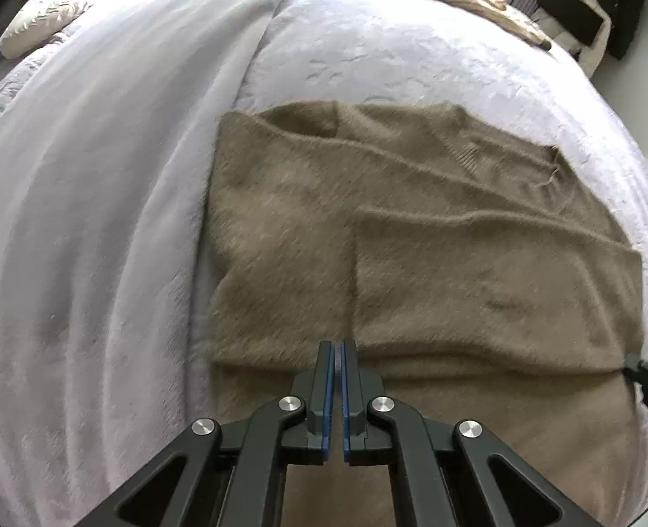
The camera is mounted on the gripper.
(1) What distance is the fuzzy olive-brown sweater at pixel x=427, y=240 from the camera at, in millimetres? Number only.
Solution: 151
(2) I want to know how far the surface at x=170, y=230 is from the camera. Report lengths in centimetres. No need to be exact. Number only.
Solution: 13
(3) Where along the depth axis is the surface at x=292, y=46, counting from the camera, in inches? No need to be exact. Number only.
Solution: 9
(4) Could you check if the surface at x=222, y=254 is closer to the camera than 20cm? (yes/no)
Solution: Yes
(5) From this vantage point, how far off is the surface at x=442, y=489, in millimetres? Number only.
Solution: 41
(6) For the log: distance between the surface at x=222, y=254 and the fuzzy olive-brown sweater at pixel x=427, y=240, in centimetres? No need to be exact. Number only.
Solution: 11
